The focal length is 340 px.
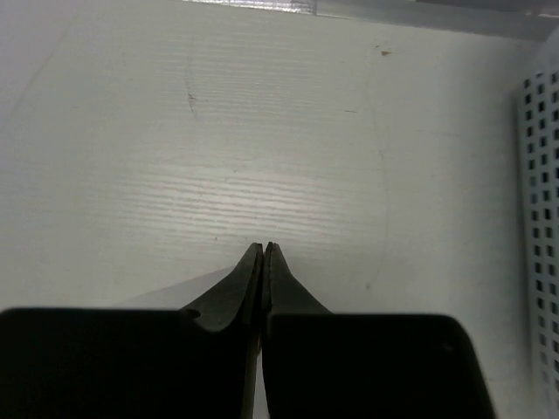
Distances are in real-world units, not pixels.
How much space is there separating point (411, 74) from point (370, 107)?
0.122 feet

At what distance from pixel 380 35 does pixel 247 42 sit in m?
0.090

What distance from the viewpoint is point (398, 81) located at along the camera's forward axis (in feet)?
0.748

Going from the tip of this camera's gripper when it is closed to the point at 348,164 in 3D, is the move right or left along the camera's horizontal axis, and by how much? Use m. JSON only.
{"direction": "right", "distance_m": 0.051}

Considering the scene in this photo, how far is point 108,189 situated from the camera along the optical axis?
0.212 m

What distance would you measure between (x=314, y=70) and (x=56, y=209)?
18.7 cm

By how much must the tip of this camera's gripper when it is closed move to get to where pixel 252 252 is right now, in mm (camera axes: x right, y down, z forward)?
(-4, -2, -21)

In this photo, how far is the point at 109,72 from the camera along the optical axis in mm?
217

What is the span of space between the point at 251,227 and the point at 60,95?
147 millimetres

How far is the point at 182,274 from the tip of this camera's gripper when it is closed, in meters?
0.085

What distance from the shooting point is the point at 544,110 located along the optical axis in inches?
7.72

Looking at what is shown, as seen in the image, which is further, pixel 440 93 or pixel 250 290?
pixel 440 93

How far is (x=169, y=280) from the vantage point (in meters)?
0.211

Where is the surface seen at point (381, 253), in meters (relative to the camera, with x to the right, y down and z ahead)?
(0.065, 0.025, 0.219)

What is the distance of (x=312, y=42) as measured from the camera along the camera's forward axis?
226 mm

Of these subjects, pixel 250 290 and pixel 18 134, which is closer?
pixel 250 290

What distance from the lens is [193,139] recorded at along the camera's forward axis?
0.218 metres

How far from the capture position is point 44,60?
0.215m

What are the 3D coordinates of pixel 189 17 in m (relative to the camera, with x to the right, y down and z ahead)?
(-0.059, -0.129, 0.222)

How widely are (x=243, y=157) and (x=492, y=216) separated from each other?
0.553 ft

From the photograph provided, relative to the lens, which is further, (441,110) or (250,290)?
(441,110)

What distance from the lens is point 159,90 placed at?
0.218 m

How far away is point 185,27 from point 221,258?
0.500 ft

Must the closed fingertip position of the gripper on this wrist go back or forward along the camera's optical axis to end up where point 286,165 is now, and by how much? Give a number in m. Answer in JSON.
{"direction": "forward", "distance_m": 0.071}

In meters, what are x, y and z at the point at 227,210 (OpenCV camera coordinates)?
(-0.033, -0.002, 0.216)
